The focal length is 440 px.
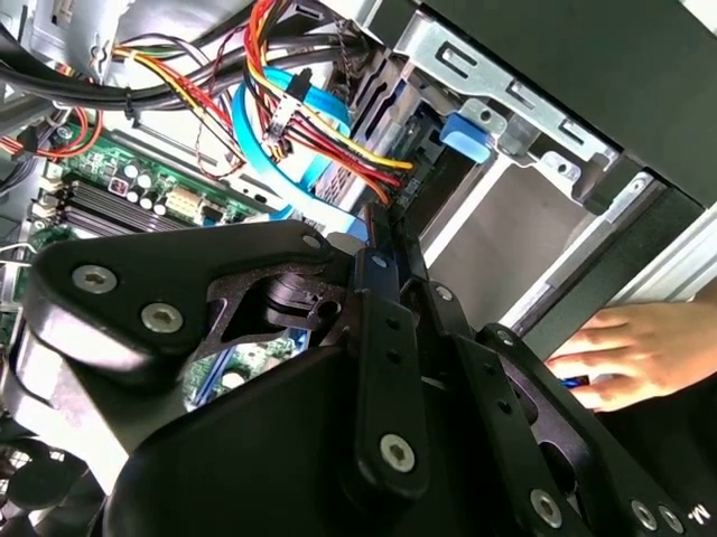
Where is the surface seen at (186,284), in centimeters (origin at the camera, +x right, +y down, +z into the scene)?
(-3.1, 0.3, 7.9)

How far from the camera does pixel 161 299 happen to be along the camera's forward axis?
74mm

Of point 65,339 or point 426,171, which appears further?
point 426,171

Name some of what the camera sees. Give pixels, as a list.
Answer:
- flat blue cable (253,149)

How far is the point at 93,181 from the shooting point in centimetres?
28.9

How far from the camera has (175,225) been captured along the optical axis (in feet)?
0.998

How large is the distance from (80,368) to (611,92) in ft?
0.485

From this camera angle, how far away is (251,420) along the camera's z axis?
6.7cm

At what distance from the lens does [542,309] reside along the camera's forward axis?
17.4 cm

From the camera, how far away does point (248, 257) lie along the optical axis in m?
0.094

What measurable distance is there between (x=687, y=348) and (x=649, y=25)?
1.220 feet

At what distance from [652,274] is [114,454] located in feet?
1.455

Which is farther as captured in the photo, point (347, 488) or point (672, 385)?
point (672, 385)

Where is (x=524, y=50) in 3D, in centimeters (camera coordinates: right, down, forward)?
(4.6, -5.9, 12.1)

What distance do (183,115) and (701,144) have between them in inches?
10.59

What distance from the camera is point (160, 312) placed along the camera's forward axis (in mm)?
72

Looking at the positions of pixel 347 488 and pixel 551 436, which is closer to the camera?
pixel 347 488

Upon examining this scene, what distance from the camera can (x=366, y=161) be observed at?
15.2 cm
